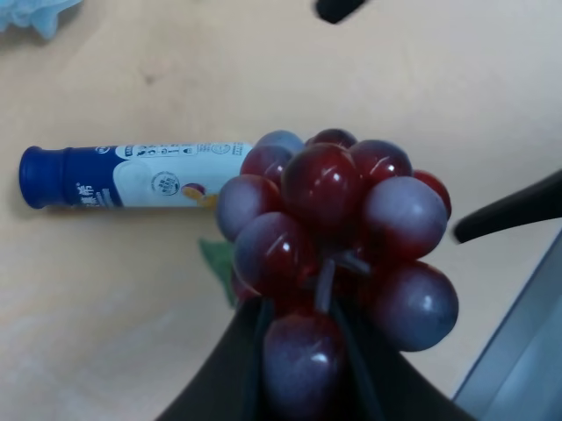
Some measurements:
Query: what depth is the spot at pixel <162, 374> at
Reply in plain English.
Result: That's 43.0 centimetres.
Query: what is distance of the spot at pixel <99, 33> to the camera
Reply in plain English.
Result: Maybe 46.7 centimetres.
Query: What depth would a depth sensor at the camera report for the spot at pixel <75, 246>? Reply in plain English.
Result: I'd estimate 44.3 centimetres.
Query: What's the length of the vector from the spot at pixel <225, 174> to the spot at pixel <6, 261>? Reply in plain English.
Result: Best guess: 19.8 centimetres.
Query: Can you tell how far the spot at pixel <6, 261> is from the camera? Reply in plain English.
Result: 44.0 centimetres.
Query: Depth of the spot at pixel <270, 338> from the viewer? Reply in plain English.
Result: I'd estimate 9.4 centimetres.
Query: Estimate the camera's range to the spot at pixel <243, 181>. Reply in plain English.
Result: It's about 12.4 centimetres away.
